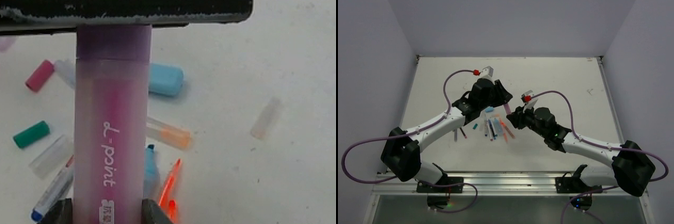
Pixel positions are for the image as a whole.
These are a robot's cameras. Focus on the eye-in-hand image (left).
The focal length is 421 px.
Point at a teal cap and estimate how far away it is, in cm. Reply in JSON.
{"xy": [30, 134], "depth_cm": 36.2}
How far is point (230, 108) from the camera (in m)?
0.32
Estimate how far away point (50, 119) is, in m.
0.37
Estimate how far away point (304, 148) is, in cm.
29.3
